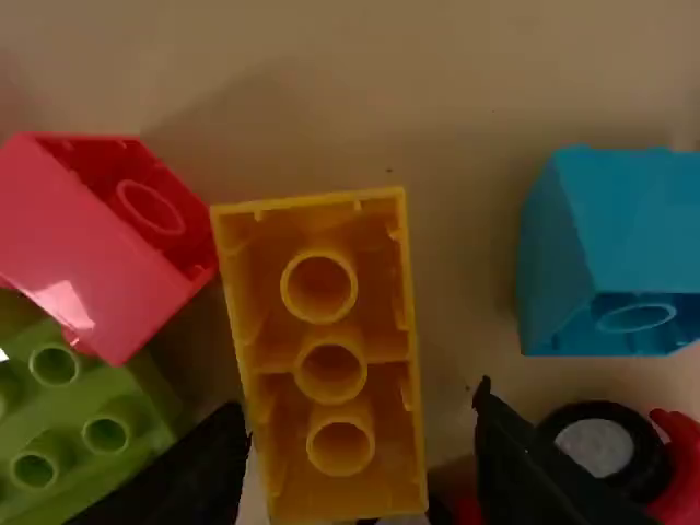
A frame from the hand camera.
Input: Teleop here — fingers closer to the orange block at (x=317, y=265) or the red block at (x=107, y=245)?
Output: The orange block.
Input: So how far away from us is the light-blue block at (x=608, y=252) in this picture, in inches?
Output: 2.7 in.
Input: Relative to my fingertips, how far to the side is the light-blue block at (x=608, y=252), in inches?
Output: 1.6 in right.
